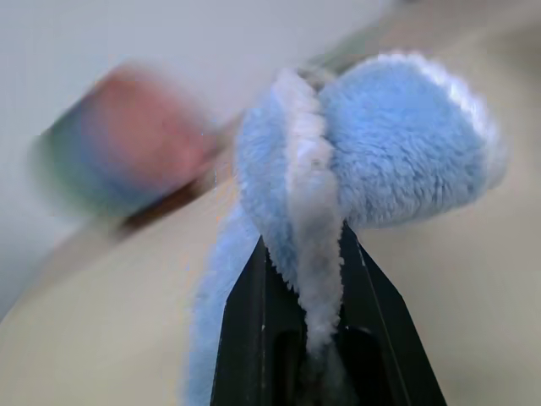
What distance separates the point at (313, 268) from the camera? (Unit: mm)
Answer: 64 millimetres.
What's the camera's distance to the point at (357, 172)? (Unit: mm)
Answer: 79 millimetres.
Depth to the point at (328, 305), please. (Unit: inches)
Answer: 2.4 inches.
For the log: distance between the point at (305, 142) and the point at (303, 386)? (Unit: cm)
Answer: 4.7 centimetres.
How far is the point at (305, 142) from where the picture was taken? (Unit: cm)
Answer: 6.8 centimetres.
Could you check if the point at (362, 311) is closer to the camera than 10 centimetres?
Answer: Yes.
